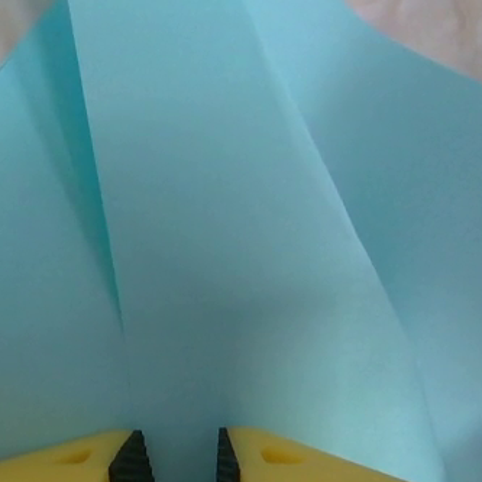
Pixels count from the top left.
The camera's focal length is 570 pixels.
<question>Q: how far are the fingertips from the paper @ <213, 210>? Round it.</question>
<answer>about 4 centimeters</answer>
